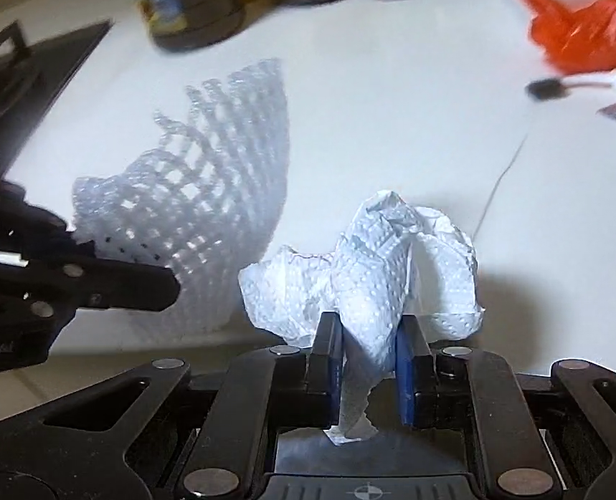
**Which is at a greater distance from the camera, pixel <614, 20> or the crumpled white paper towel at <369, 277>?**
pixel <614, 20>

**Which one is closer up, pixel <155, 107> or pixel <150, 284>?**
pixel <150, 284>

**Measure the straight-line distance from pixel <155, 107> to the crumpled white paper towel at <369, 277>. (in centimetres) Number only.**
37.8

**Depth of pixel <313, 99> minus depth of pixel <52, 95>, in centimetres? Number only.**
-12.7

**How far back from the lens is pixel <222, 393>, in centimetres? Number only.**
8.1

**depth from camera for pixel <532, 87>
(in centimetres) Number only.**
35.6

